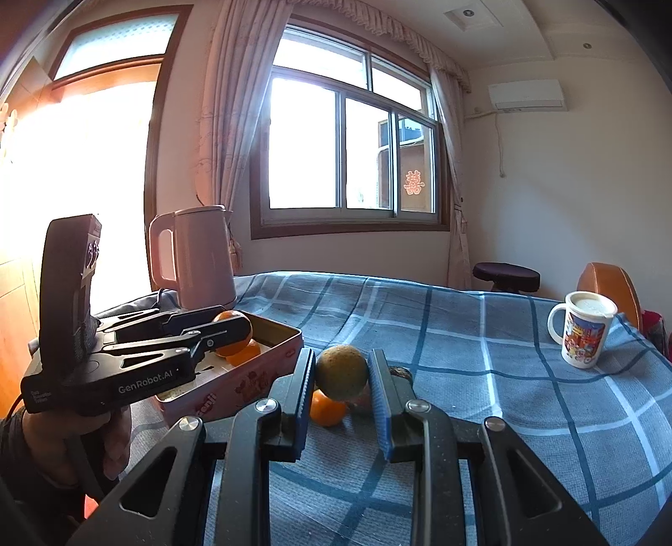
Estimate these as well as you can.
Question: If I'm looking through this camera, how far away is pixel (x=514, y=143), in cm?
Answer: approximately 171.1 cm

Question: Where along the depth axis is pixel (x=197, y=298), counting from the camera, in cm?
Answer: approximately 48.4 cm

Question: Compare the depth of pixel (x=311, y=430) and pixel (x=277, y=326); which is closer to the camera?
Answer: pixel (x=311, y=430)

Question: Estimate the distance between the camera and pixel (x=454, y=402). In cm, please.
Answer: approximately 24.2 cm

Question: Depth estimate for pixel (x=460, y=246), please. In cm, please.
Answer: approximately 221.4 cm

Question: What's the depth to pixel (x=398, y=263), in cm?
Answer: approximately 193.4 cm

Question: What is the direct line distance between pixel (x=514, y=143) and pixel (x=311, y=430), in cm?
Answer: approximately 270.3 cm

